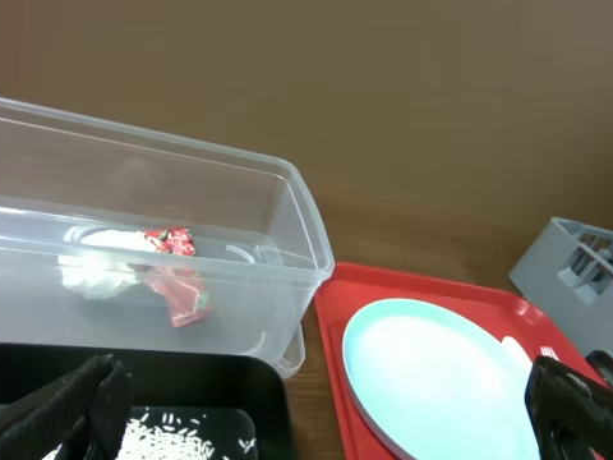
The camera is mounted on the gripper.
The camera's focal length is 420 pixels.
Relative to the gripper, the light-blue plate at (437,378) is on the right.
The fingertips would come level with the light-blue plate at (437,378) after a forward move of 8 inches.
